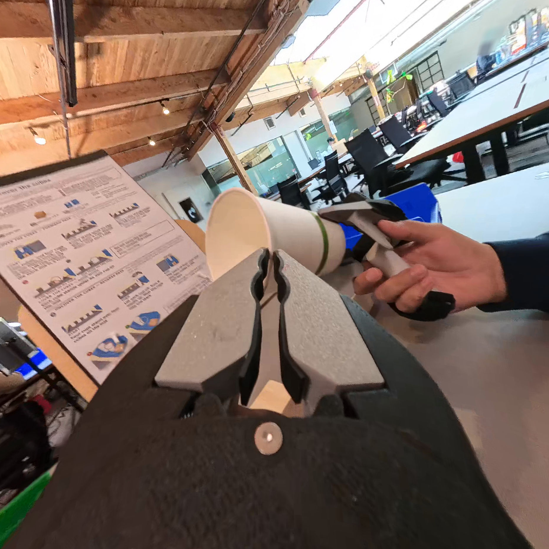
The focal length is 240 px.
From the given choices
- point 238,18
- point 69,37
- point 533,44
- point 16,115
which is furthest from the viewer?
point 533,44

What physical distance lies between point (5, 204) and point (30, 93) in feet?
13.74

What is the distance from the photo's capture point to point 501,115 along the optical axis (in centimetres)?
131.8

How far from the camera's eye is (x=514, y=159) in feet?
8.10

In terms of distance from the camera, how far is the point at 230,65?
4.65 meters

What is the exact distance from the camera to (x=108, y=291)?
421 mm

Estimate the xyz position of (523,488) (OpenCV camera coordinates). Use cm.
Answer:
(18.0, 15.4, 17.6)

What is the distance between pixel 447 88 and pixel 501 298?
5.82 meters

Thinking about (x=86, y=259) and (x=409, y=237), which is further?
(x=86, y=259)

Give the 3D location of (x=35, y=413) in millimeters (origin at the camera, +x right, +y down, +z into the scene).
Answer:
(-1655, 961, 1636)

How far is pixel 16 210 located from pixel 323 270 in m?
0.56

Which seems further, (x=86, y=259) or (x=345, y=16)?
(x=345, y=16)

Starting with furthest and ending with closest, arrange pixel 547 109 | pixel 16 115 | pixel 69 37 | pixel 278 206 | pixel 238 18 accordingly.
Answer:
pixel 238 18
pixel 16 115
pixel 69 37
pixel 547 109
pixel 278 206

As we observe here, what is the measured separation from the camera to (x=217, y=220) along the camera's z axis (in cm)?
18.4

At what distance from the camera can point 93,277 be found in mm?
419

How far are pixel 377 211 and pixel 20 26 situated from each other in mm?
3657

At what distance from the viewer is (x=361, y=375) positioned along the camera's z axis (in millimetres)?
67

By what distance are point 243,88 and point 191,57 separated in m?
1.18

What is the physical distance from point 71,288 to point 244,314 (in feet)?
1.50

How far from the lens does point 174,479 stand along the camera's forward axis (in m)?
0.04

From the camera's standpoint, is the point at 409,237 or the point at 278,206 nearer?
the point at 278,206

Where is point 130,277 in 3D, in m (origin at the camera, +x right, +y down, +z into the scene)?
(-0.271, 0.005, 0.444)

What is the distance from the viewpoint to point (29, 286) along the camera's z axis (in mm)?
376
